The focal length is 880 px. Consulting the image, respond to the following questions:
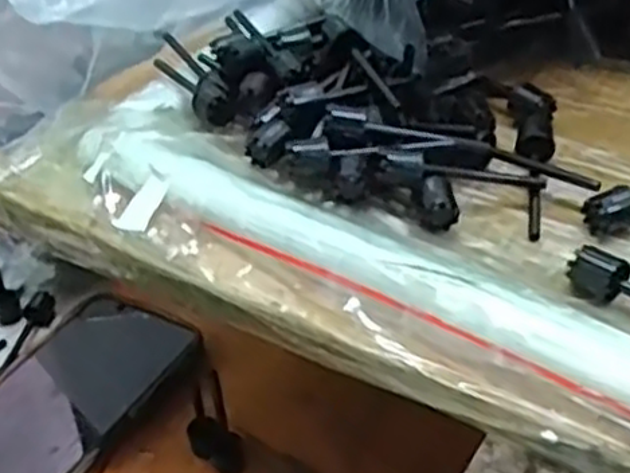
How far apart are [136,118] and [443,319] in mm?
168

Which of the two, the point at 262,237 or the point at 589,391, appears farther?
the point at 262,237

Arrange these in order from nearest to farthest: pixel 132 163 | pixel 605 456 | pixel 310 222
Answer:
1. pixel 605 456
2. pixel 310 222
3. pixel 132 163

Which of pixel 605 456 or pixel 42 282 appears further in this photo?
pixel 42 282

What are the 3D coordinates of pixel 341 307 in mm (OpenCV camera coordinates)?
(9, 23, 291)

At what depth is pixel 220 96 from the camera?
1.188 feet

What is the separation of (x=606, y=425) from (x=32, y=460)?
10.60 inches

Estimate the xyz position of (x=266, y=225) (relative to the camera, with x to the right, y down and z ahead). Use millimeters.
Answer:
(-17, -4, 313)

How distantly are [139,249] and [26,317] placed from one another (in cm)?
19.5

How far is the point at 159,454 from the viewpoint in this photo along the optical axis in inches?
16.34

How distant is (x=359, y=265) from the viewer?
29.3 cm

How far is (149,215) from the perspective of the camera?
1.105ft

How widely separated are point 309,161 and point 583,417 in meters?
0.135

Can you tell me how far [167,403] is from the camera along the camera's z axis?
438mm

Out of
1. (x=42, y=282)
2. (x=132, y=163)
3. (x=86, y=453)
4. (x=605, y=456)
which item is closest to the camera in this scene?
(x=605, y=456)

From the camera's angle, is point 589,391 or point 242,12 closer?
point 589,391

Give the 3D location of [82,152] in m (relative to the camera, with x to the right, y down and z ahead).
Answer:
(-0.095, -0.034, 0.359)

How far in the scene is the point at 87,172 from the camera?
351mm

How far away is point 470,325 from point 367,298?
36 mm

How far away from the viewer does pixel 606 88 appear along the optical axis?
0.404 meters

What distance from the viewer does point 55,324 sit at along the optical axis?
0.492 meters

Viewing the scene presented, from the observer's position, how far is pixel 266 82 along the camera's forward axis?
370 millimetres

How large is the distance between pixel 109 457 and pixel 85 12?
0.665 ft
